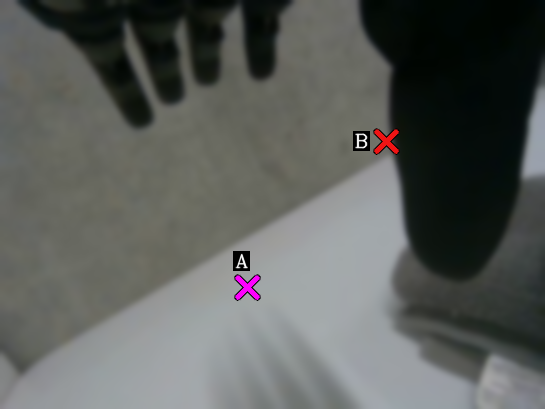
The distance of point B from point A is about 51.6 centimeters.
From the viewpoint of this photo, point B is 80.8 centimeters away.
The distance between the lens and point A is 50.9 centimeters.
